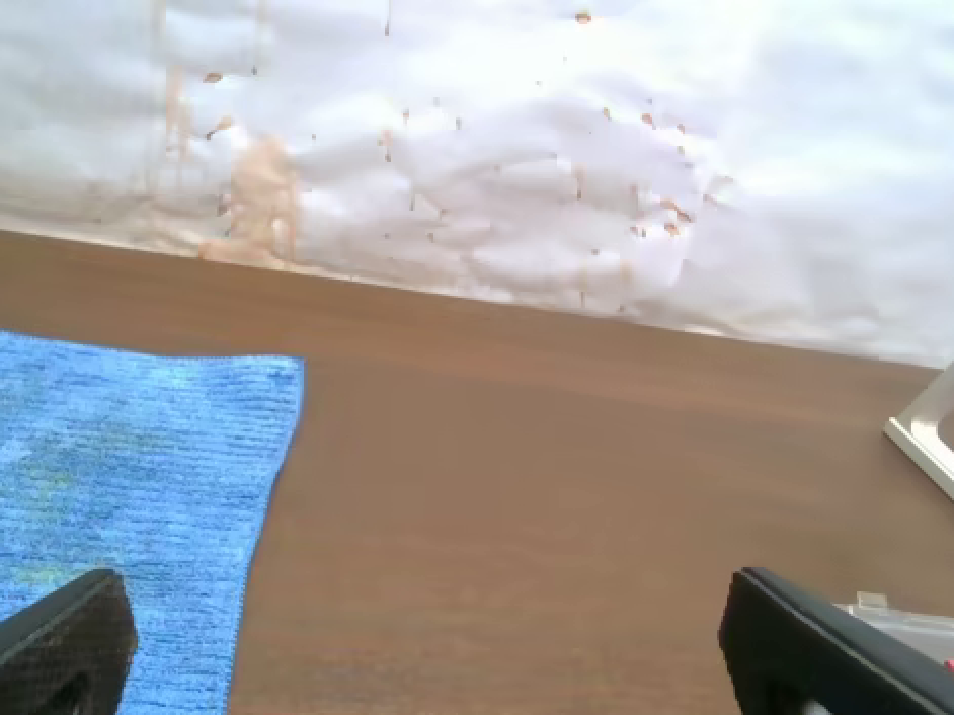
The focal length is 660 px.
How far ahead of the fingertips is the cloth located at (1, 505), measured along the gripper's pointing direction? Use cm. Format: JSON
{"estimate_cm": 17.0}
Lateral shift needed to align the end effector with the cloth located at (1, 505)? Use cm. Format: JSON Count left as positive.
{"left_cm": 21.1}
